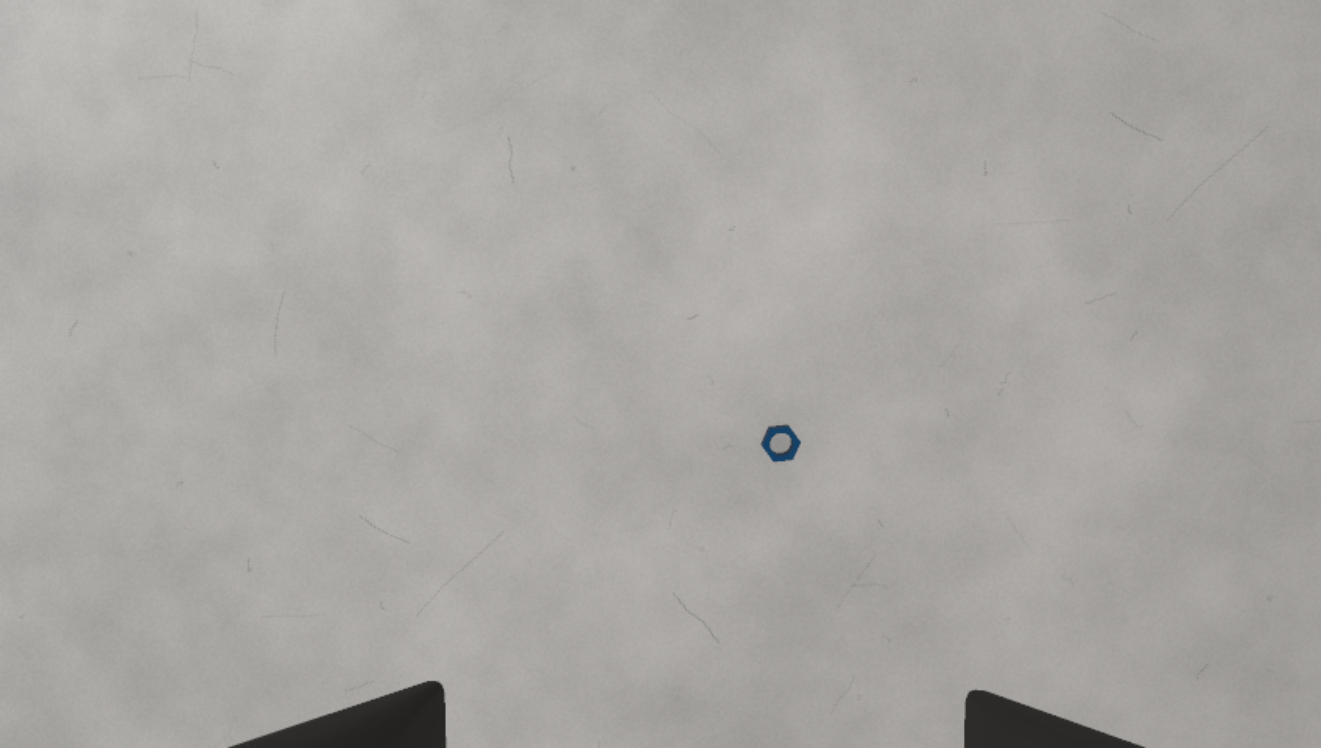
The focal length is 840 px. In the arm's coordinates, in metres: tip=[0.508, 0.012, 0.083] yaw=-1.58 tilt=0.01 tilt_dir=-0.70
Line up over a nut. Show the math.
Nut: at (785, 454)
Spot straight below the gripper: (697, 542)
Gap right in the image ≈ 0.026 m
Gap up in the image ≈ 0.027 m
Image right, in the arm's axes = (cos(yaw), sin(yaw)) = (cos(-1.58), sin(-1.58)) = (-0.009, -1.000)
Image up, in the arm's axes = (-sin(yaw), cos(yaw)) = (1.000, -0.009)
Move = gap right × image right + gap up × image up = 0.026 × (-0.009, -1.000) + 0.027 × (1.000, -0.009) = (0.027, -0.026) m
New position = tip + move = (0.508, 0.012) + (0.027, -0.026) = (0.535, -0.014) m
Distance to move = √(0.027² + (-0.026)²) = 0.037 m
Already lined up (within 0.02 m)? 0.037 ≥ 0.02, so no
